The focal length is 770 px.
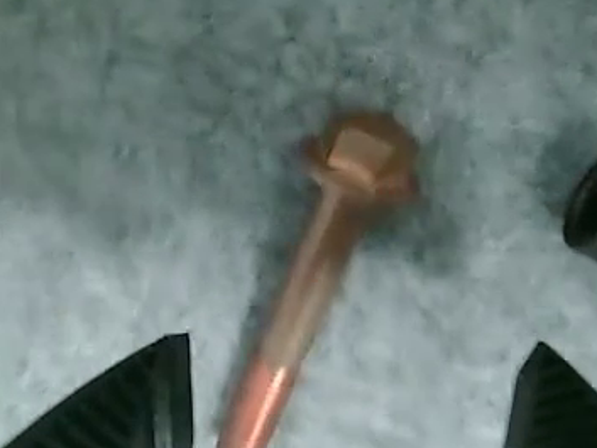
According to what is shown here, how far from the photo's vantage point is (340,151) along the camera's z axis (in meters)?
0.13

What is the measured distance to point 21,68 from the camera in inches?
5.47

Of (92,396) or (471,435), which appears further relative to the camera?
(471,435)

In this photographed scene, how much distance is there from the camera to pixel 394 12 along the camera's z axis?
0.444ft

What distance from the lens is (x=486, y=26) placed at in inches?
5.35

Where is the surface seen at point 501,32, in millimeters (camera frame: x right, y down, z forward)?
(35, -33, 136)

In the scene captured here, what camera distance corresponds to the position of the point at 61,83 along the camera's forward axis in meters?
0.14

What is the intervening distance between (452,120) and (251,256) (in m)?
0.04

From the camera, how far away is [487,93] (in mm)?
140

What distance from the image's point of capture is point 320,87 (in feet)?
0.46

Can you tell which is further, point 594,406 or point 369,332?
point 369,332

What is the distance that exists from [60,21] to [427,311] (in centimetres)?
8.9

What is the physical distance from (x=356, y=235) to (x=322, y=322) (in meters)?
0.02

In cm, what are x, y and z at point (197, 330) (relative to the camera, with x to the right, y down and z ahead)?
(-2.1, 2.2, 15.5)

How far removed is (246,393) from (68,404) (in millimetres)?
51

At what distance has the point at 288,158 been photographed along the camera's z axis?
14.4 cm

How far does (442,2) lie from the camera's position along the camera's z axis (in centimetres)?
13.5

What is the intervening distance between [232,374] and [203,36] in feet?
0.23

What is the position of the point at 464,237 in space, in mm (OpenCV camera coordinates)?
(31, 3, 149)

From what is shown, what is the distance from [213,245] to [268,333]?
0.79 inches

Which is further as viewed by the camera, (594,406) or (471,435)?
(471,435)
